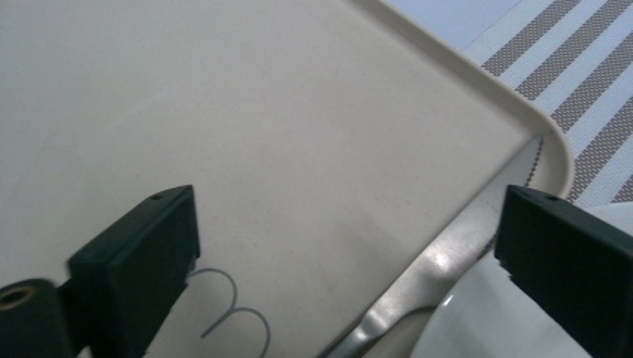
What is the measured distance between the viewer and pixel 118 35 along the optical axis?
201 mm

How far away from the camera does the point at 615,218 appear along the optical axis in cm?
11.5

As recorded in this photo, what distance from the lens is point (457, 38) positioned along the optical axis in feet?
0.642

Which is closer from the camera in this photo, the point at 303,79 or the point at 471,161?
the point at 471,161

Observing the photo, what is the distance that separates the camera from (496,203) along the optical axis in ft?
0.497

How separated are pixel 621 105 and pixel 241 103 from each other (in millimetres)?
206

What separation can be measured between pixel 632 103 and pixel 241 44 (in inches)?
8.65

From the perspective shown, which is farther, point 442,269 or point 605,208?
point 442,269

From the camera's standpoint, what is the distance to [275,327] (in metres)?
0.134

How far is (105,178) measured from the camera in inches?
6.41

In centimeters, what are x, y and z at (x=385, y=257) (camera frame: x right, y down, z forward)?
(3.1, 3.5, 14.4)

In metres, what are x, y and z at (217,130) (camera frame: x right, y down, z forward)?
(-0.052, -0.025, 0.172)

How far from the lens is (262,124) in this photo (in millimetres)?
173

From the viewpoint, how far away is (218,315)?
0.448 ft

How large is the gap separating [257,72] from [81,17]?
0.418 feet

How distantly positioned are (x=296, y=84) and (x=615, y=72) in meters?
0.180

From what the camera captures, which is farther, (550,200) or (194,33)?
(194,33)

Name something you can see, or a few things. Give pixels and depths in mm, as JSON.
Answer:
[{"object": "metal utensil handle", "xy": [439, 261], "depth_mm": 142}, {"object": "tray", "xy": [262, 111], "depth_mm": 176}]
